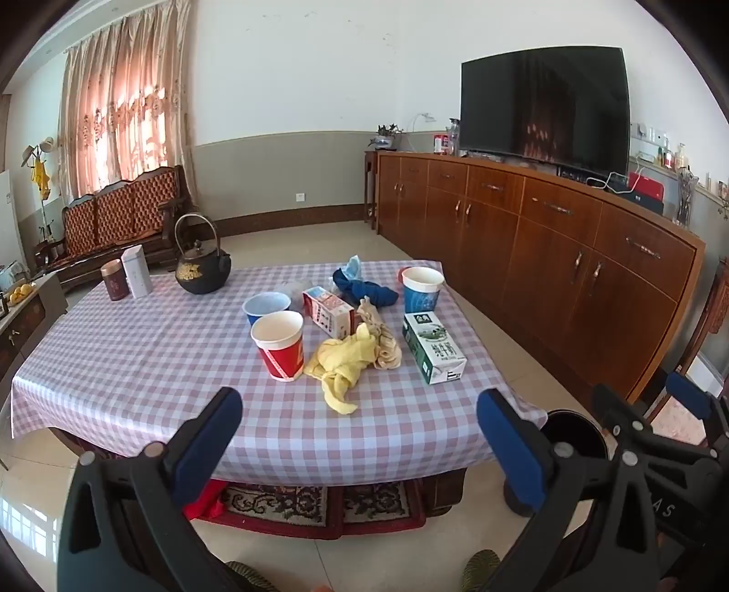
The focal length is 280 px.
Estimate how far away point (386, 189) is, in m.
2.157
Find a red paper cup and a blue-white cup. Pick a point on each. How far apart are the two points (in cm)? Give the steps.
Red paper cup: at (277, 334), depth ~ 35.7 cm
Blue-white cup: at (421, 282), depth ~ 45.2 cm
Difference in the image plane ~ 22.7 cm
Depth difference = 45.2 - 35.7 = 9.5 cm
Total distance = sqrt(difference in the image plane**2 + depth difference**2) = sqrt(22.7**2 + 9.5**2) = 24.6 cm
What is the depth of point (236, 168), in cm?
226.4
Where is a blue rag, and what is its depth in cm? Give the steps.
Location: (353, 290)
Edge pixels: (334, 281), (391, 304)
Size in pixels = sqrt((391 - 334)**2 + (304 - 281)**2) = 61 px
Physical size ~ 12.1 cm
Depth = focal length * physical size / size in pixels = 280 * 12.1 / 61 = 55.5 cm
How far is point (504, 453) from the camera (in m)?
0.079
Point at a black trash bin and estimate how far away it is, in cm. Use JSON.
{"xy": [568, 426], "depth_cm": 53.3}
